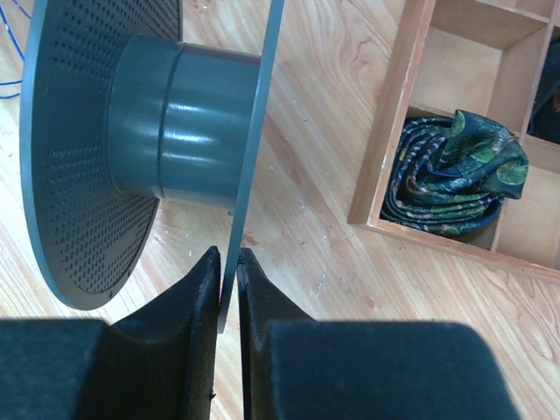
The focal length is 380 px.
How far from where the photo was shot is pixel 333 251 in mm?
305

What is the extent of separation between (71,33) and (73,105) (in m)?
0.021

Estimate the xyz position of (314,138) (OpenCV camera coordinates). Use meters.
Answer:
(0.027, -0.057, 0.306)

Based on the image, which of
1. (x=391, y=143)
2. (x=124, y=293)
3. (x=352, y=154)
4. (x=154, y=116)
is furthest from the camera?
(x=352, y=154)

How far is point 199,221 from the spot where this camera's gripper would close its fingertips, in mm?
152

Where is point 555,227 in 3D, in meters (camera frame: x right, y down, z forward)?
(0.222, 0.014, 0.324)

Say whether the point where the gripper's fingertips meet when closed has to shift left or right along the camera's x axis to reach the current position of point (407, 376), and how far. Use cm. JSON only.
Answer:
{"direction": "right", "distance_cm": 3.0}

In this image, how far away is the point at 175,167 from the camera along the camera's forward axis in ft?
0.494

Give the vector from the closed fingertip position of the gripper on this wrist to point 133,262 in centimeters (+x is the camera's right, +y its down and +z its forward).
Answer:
(-5.9, 0.9, 4.8)

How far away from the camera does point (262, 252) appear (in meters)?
0.298

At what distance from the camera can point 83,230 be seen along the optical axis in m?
0.138

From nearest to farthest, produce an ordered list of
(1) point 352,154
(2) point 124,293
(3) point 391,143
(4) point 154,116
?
(4) point 154,116 → (3) point 391,143 → (2) point 124,293 → (1) point 352,154

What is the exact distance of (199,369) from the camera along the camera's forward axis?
3.34 inches

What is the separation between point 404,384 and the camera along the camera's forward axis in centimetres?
3.1

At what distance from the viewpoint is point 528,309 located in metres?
0.323

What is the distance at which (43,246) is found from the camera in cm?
11.3

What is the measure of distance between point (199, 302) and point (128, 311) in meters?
0.227

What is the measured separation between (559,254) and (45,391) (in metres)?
0.378

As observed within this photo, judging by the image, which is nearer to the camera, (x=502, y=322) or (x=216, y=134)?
(x=216, y=134)

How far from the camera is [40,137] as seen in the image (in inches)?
4.00

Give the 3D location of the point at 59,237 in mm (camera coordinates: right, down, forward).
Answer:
(-75, 9, 122)

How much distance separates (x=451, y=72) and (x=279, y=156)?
0.157m

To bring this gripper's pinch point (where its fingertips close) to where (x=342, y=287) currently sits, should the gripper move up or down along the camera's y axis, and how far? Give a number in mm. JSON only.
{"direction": "down", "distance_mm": 43}

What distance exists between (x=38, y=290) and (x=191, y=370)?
0.267m

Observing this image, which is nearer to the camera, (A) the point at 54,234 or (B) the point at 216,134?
(A) the point at 54,234

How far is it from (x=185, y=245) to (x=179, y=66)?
0.570 feet

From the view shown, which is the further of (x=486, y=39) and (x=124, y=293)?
(x=486, y=39)
